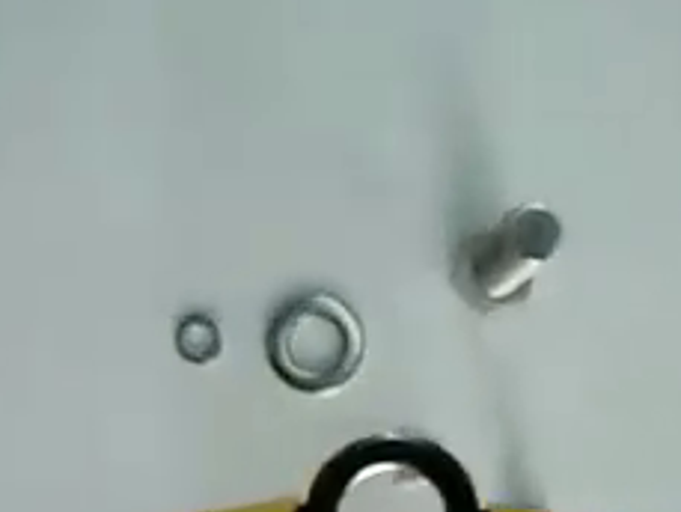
**Question:** Looking at the picture, what's the actual width of the small washer seen at (328, 311) in inches? Answer in a sentence.
**Answer:** Side to side, the width of the small washer seen at (328, 311) is about 1.4 inches.

**Question:** Quick one: depth of the small washer seen at (328, 311) in inches? Answer in a sentence.
**Answer:** In camera coordinates, the small washer seen at (328, 311) has a depth of 9.1 inches.

